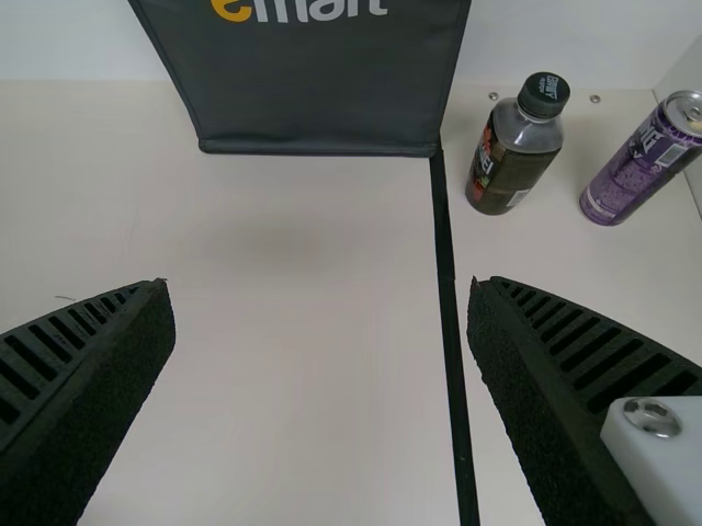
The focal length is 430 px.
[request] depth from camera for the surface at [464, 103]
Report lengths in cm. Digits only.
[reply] 59.4
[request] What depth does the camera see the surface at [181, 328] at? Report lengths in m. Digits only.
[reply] 0.445
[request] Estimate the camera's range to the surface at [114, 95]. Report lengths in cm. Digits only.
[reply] 58.2
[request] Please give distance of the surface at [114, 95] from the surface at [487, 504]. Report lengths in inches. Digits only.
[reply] 26.0
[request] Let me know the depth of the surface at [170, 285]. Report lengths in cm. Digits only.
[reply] 46.5
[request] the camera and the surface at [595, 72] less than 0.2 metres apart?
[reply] no
